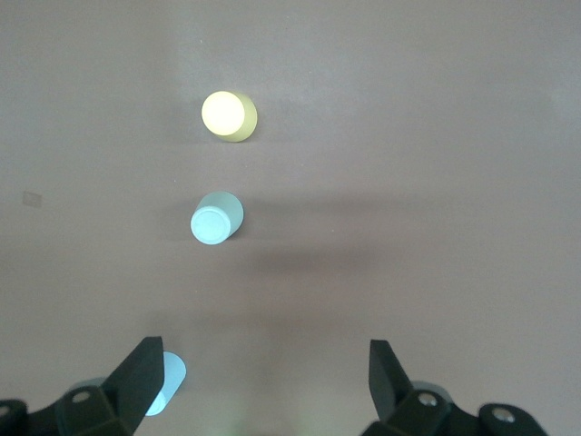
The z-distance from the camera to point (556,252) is 59.3 centimetres.
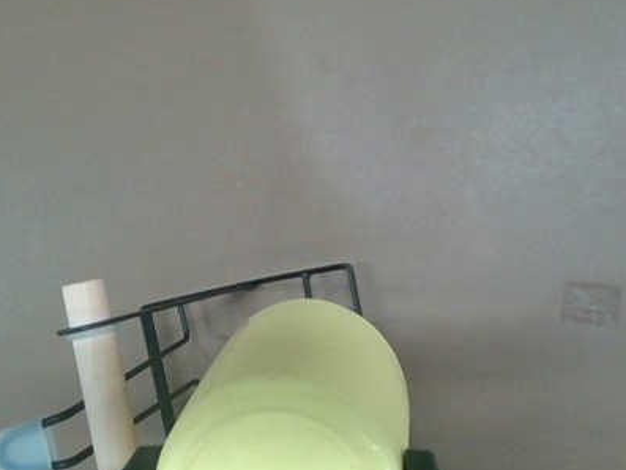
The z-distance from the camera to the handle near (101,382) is 19.1 centimetres.
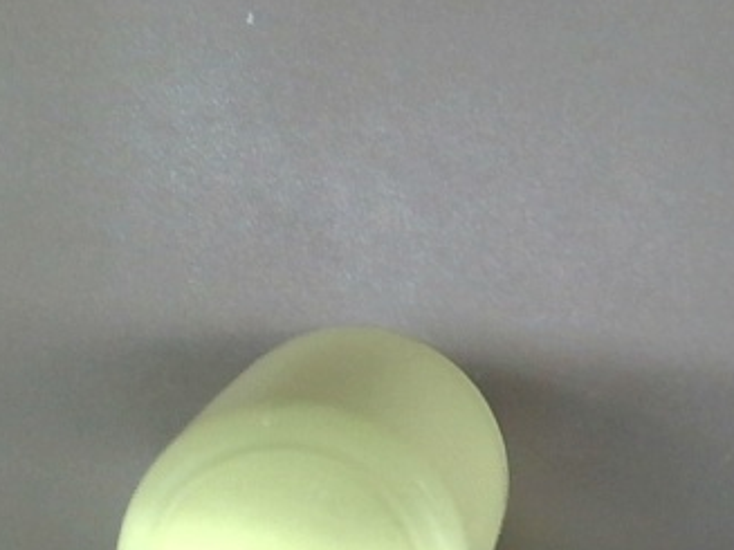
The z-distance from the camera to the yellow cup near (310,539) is 12.8 centimetres.
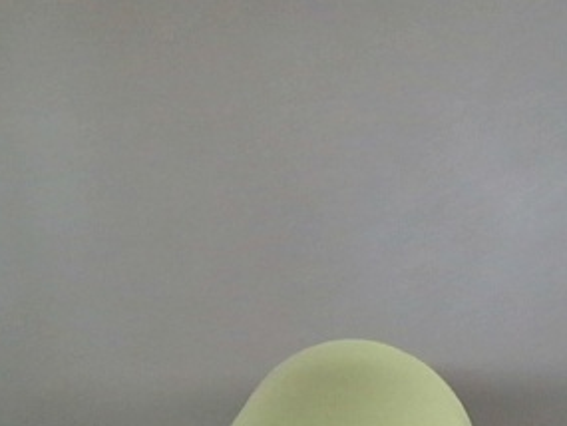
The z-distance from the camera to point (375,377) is 18.4 centimetres.
